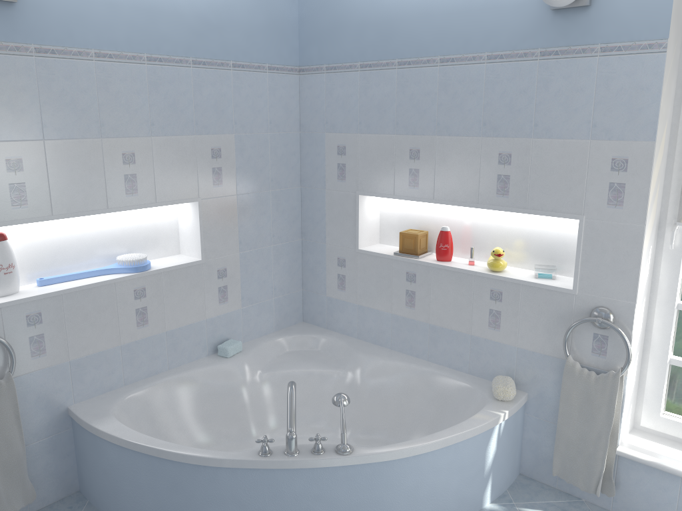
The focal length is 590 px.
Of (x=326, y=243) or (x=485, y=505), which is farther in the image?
(x=326, y=243)

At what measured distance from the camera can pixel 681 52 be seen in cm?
239

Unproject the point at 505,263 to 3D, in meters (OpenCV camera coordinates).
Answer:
(0.81, 0.04, 2.92)

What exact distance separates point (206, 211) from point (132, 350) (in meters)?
0.81

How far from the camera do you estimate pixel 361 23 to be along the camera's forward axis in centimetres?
315

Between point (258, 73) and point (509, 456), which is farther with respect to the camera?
point (258, 73)

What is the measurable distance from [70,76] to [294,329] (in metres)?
1.93

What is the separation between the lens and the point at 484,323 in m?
2.97

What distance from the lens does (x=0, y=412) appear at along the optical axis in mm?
2459

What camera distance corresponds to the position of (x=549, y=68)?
8.34 ft

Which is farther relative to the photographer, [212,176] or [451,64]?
[212,176]

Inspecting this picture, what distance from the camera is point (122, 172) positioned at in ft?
9.09

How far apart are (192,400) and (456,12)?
92.4 inches

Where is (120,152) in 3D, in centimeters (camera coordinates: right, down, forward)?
(-103, -48, 275)

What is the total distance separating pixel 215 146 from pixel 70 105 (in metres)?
0.78

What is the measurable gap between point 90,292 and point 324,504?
1.42 meters

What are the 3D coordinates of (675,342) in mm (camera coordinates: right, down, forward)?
(1467, 381, 2589)

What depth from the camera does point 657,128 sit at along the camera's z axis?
231cm

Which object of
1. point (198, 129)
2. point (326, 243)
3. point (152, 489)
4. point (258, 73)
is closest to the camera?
point (152, 489)

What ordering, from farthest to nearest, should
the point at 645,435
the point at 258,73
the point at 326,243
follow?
1. the point at 326,243
2. the point at 258,73
3. the point at 645,435

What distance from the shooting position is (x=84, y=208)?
8.74 ft

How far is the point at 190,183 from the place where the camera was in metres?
3.06

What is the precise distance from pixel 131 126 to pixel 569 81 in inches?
77.7
